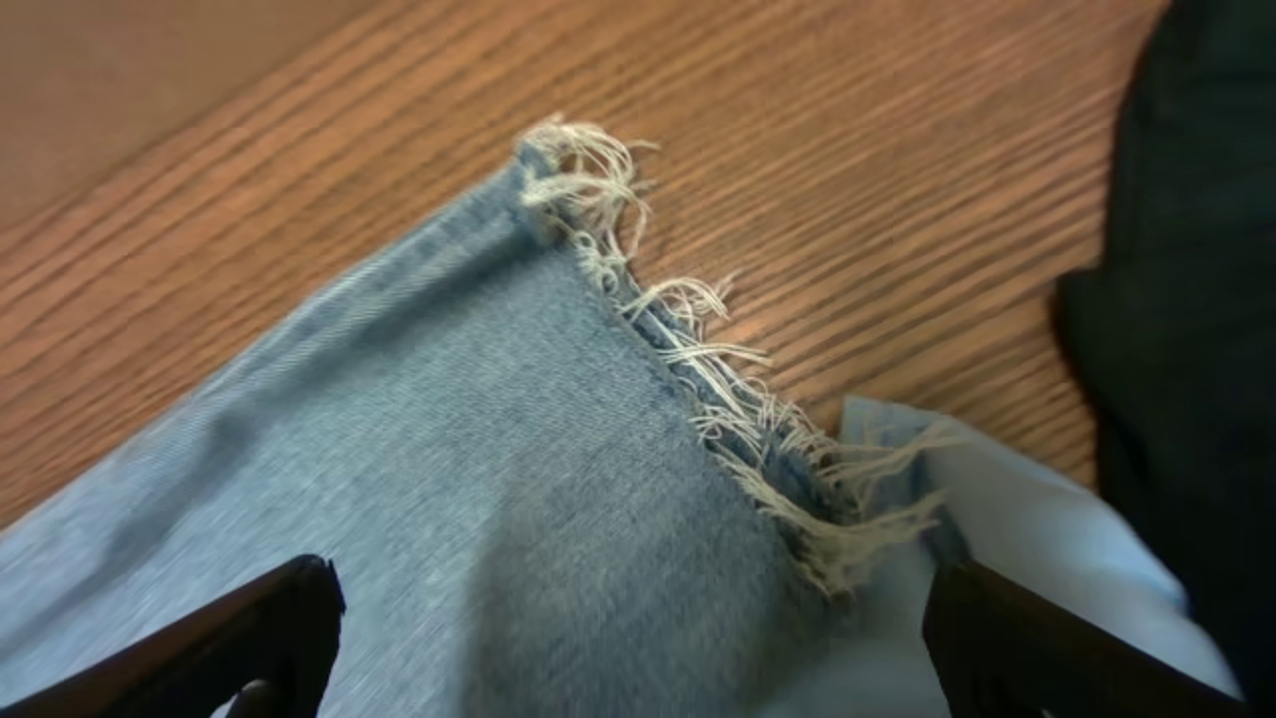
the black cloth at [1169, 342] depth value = 12.4 cm
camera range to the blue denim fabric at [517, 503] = 15.3 cm
